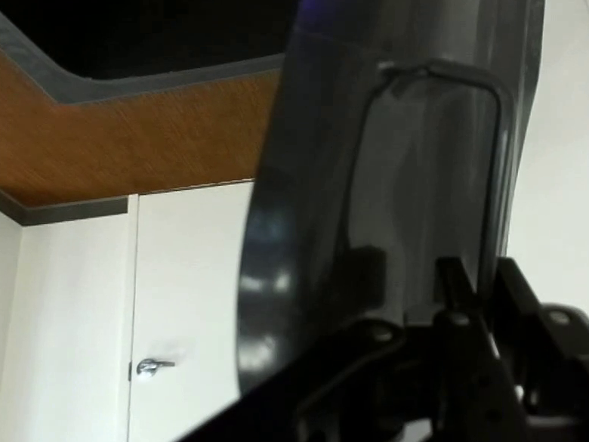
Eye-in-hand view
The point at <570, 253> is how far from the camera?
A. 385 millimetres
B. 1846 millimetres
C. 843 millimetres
C

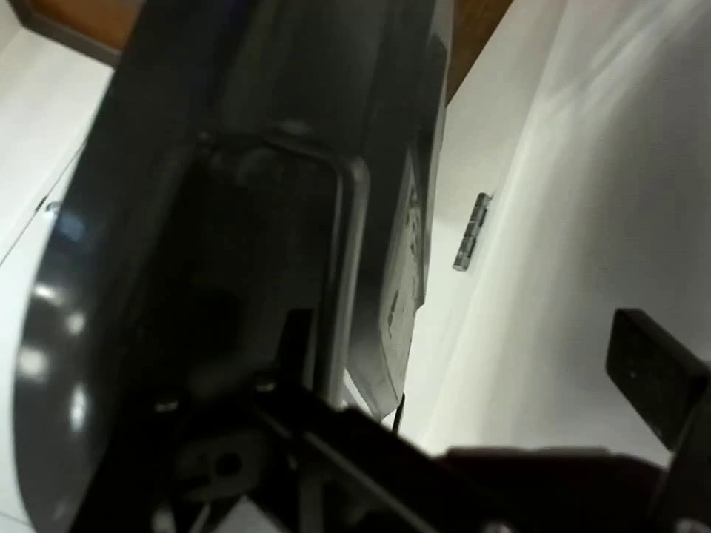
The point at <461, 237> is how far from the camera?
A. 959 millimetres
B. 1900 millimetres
A

